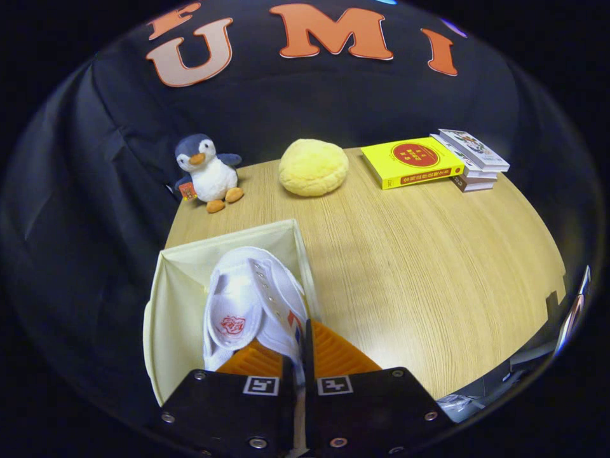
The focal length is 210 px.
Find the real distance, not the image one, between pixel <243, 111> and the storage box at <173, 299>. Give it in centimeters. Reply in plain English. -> About 62.4 centimeters, straight-line.
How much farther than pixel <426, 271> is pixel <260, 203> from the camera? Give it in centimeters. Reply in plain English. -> Depth difference is 17.0 centimeters.
